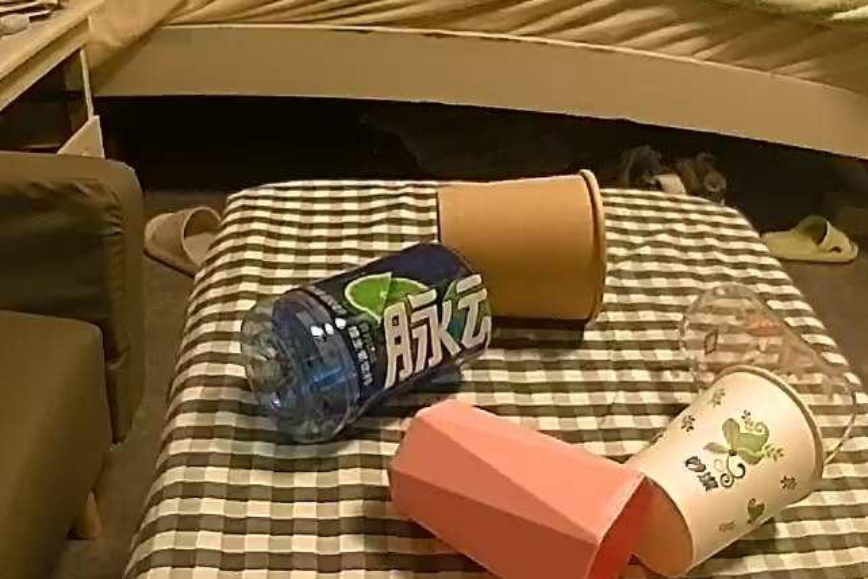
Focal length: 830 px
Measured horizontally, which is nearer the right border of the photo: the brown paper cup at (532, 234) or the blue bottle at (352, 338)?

The brown paper cup

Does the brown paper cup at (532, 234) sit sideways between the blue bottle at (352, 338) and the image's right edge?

Yes

